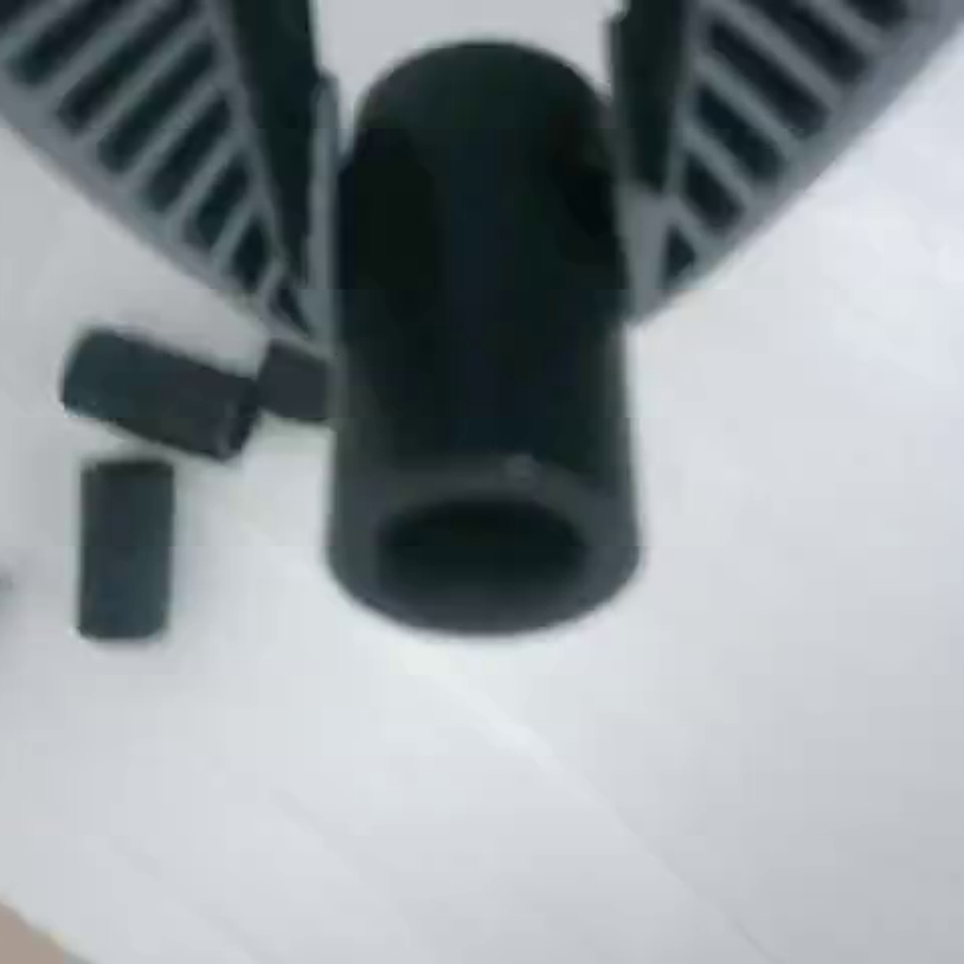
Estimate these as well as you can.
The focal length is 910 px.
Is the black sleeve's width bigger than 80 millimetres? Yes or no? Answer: no
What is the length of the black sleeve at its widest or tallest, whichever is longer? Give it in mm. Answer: 78
